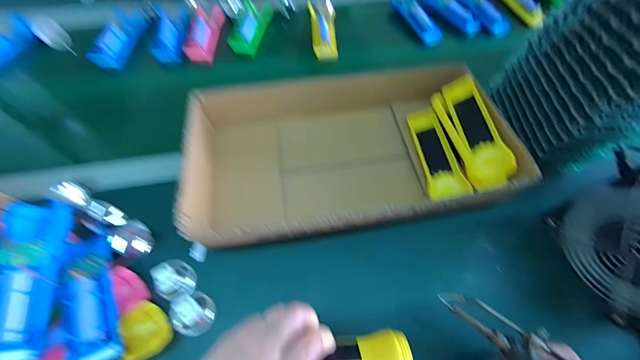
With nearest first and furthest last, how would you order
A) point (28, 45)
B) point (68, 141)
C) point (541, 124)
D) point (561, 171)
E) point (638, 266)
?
point (638, 266) < point (541, 124) < point (561, 171) < point (28, 45) < point (68, 141)

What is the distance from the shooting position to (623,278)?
300 mm

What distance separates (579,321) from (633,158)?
8.75 inches

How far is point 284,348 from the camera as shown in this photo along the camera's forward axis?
22.5 cm

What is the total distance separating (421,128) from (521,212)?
18.4 cm

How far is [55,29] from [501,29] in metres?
0.930

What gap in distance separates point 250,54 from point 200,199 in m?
0.361

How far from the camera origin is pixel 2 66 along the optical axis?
1.772ft

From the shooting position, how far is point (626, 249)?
292 mm

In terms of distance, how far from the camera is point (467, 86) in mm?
400

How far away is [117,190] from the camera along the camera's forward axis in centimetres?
41.5

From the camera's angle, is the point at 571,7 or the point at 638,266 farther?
the point at 571,7

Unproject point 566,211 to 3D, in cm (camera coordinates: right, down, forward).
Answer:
(31.9, 4.0, 35.3)

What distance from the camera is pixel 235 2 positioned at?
1.977ft

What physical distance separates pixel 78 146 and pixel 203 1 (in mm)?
719

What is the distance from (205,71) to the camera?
22.34 inches

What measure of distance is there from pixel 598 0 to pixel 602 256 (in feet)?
0.920

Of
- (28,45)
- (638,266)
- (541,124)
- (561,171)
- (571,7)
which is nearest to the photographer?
(638,266)

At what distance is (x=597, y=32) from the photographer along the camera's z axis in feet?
0.941

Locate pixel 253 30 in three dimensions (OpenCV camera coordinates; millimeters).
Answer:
(-139, -313, 570)

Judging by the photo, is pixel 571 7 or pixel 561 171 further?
pixel 561 171

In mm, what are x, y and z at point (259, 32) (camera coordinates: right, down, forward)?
(-128, -314, 582)

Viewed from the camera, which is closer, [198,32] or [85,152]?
[198,32]
